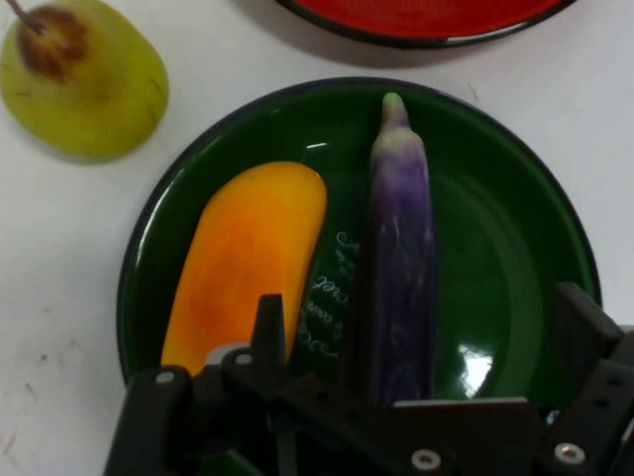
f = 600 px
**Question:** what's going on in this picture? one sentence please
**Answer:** a black gripper is over a green plate holding a mango and a purple eggplant, with a pear and part of a red dish nearby on a white surface.

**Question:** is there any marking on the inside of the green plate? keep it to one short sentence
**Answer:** yes, there's some white handwriting-style lettering on it.

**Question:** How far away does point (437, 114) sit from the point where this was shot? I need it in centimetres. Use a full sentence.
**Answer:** In camera coordinates, point (437, 114) has a depth of 28.6cm.

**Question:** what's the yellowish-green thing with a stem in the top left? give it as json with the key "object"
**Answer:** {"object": "pear"}

